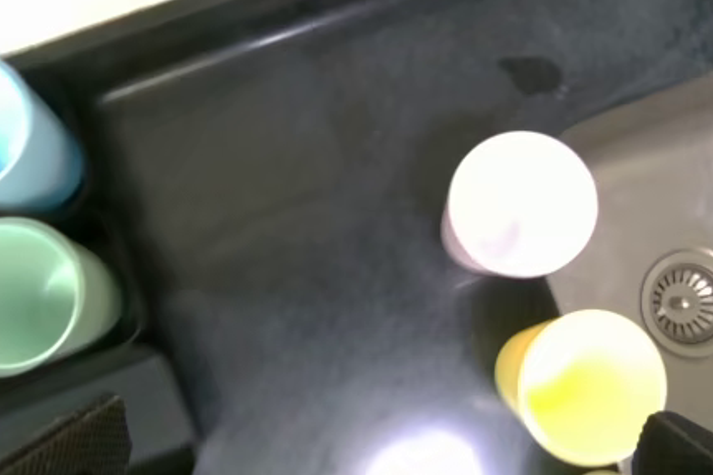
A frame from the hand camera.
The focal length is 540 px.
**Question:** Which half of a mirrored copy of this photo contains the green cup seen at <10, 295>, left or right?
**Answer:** Right.

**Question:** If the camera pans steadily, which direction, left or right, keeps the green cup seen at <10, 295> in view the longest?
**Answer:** Left.

